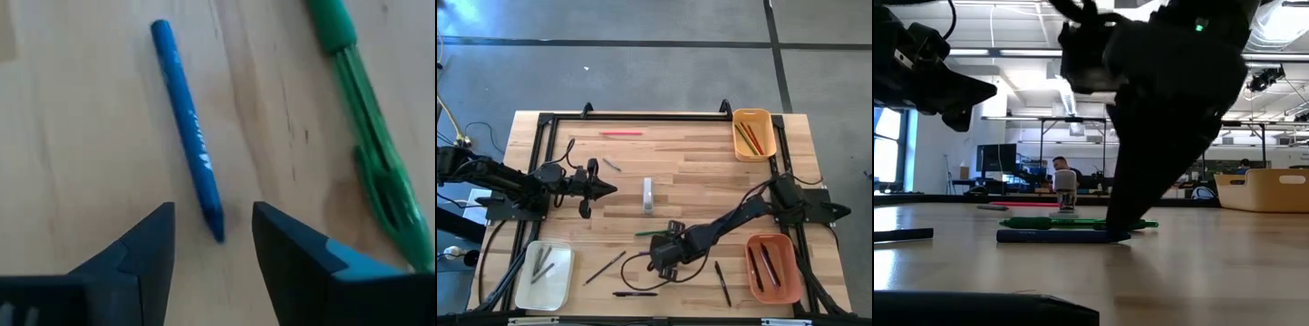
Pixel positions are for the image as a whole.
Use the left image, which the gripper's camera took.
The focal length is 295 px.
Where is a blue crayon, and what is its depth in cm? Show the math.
Location: (186, 128)
Edges: (158, 20), (222, 243)
Size in the image = √((222 - 158)² + (243 - 20)²) = 232 px
Real size ≈ 9.1 cm
Depth = focal length · real size / size in the image = 295 · 9.1 / 232 = 11.6 cm
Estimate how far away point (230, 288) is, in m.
0.115
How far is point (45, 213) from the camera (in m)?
0.117
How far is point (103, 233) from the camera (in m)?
0.116
